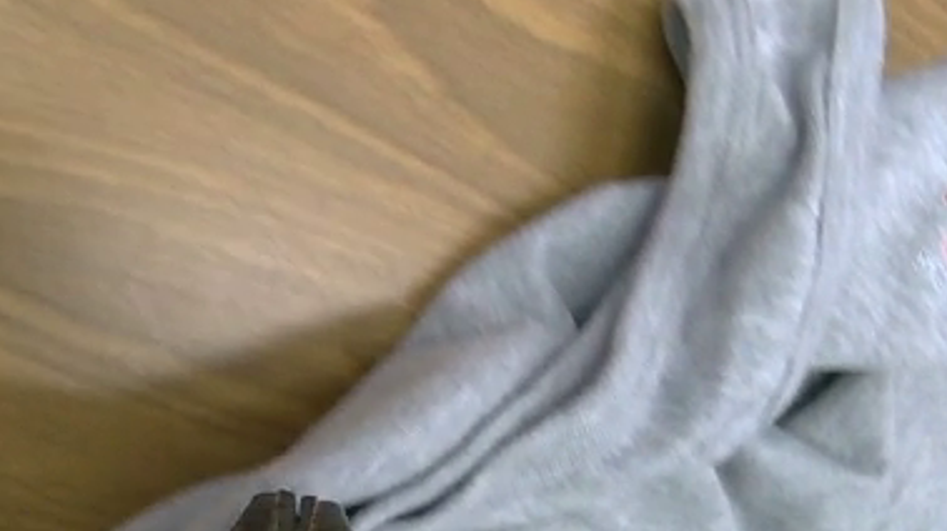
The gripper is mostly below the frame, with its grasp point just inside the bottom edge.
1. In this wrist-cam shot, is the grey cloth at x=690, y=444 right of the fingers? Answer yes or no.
Yes.
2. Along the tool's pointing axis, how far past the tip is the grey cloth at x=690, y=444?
About 2.0 inches along the axis.
